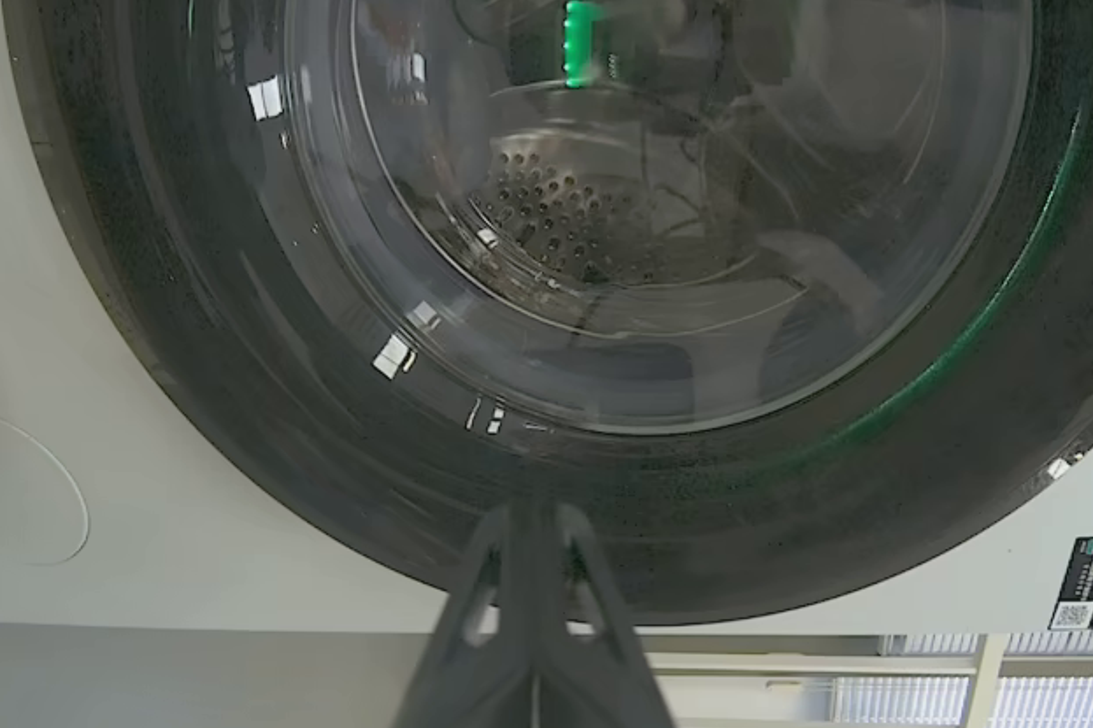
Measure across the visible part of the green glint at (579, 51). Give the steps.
True size: about 3.3 cm
Edges: (575, 87), (585, 0)
Size in pixels = sqrt((585 - 575)^2 + (87 - 0)^2) = 88 px
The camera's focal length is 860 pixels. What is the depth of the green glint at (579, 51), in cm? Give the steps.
Distance = focal length * true size / size in pixels = 860 * 3.3 / 88 = 32.2 cm
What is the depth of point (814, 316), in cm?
36.2
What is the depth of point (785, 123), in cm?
34.3
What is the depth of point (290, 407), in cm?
36.6
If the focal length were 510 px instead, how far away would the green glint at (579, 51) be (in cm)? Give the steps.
Distance = focal length * true size / size in pixels = 510 * 3.3 / 88 = 19.1 cm
